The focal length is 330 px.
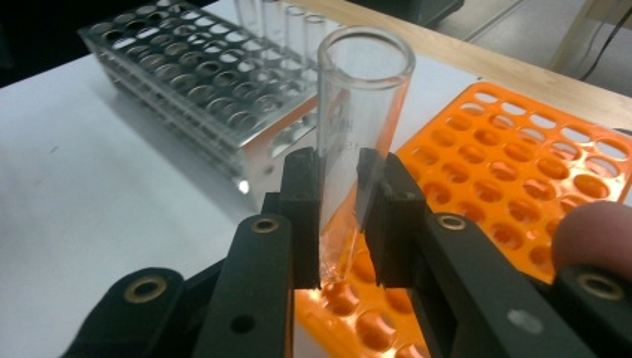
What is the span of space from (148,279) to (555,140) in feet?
0.86

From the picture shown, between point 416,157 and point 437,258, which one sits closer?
point 437,258

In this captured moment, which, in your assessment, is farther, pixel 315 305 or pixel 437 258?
pixel 315 305

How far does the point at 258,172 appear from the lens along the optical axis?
0.733 ft

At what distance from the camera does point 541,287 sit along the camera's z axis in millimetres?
65

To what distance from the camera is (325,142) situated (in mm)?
76

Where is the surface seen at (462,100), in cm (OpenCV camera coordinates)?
(11.8, -6.2, 25.8)

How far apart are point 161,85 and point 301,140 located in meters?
0.11

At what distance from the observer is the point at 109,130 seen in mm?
321

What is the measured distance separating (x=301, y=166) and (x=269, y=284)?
0.04 metres

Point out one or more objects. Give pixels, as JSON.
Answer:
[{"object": "glass tube", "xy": [358, 127]}]

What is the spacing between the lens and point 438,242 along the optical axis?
68mm

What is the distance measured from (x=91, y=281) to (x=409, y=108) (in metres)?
0.31

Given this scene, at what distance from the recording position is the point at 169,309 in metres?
0.06

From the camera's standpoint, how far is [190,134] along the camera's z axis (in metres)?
0.26

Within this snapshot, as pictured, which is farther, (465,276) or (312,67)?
(312,67)

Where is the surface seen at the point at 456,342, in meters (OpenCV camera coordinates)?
(0.026, 0.030, 0.059)

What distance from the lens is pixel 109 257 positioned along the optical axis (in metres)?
0.23
